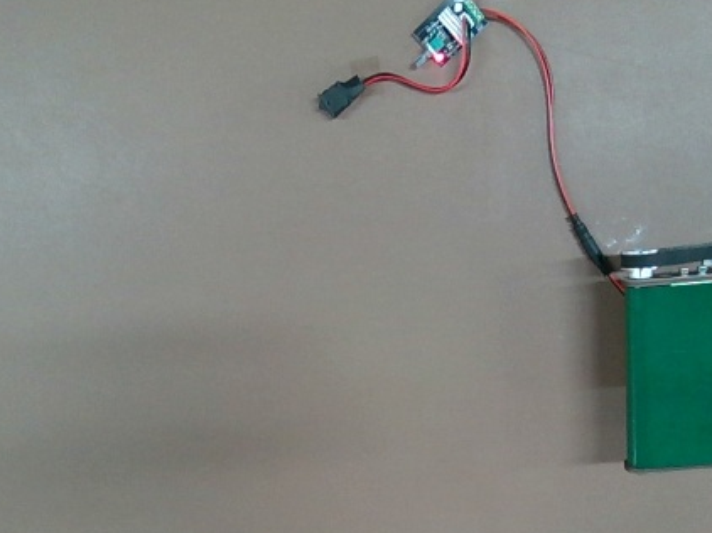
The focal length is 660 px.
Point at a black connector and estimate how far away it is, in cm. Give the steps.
Pixel: (341, 93)
Edges: (323, 110), (358, 76)
Size in pixels = sqrt((358 - 323)^2 + (110 - 76)^2) = 49 px
True size ≈ 3.9 cm
Distance from the camera = focal length * true size / size in pixels = 660 * 3.9 / 49 = 52.5 cm
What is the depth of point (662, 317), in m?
0.502
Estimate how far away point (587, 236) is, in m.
0.554
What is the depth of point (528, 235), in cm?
55.8
